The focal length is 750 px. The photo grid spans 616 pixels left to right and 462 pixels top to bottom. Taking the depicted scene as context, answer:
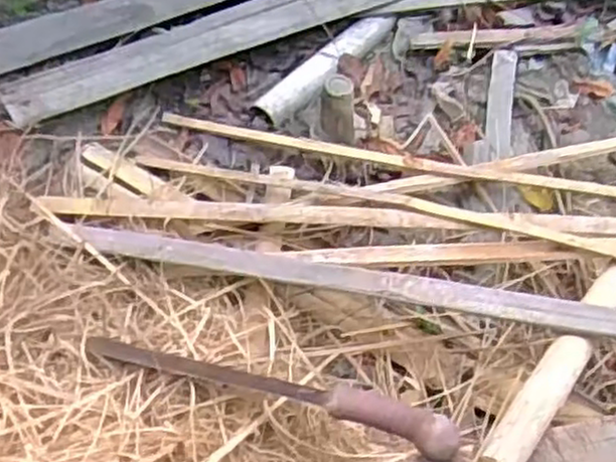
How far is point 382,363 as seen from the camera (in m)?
0.803

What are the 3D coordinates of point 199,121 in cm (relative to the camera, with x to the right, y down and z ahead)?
(-14.3, -14.5, 102.6)

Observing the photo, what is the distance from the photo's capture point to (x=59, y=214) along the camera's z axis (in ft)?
2.968

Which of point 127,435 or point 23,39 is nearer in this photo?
point 127,435

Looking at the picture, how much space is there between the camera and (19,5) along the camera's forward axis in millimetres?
1123

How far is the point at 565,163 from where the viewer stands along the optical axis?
0.994 meters

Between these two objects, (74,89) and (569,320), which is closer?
(569,320)

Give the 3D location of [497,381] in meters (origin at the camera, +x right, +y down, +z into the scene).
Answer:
(0.198, 0.158, 0.762)

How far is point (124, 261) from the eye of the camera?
844mm

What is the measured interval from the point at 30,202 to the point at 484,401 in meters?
0.566

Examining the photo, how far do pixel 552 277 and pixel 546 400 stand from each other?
0.993 ft

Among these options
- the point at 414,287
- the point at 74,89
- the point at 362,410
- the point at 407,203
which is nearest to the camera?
the point at 362,410

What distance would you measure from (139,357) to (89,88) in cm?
38.2

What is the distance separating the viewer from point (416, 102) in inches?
41.65

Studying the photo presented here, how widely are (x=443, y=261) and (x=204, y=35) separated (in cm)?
47.7

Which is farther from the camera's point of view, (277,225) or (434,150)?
(434,150)

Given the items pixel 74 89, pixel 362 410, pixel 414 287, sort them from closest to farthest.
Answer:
pixel 362 410 < pixel 414 287 < pixel 74 89

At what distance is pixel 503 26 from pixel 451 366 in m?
0.600

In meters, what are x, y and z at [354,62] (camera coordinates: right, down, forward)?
(0.069, -0.244, 1.102)

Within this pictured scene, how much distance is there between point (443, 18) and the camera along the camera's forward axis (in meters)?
1.144

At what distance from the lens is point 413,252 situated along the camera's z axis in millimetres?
818

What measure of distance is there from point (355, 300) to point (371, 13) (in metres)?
0.499

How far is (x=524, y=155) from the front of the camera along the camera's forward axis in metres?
0.956
